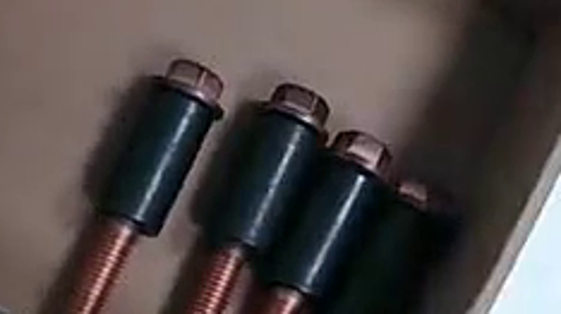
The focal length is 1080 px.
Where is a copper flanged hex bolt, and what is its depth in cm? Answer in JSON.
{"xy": [181, 109], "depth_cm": 27.4}
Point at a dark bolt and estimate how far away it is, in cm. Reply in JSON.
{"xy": [382, 281], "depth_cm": 27.4}
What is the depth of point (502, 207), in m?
0.260
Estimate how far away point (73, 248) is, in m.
0.279
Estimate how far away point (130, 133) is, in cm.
28.8
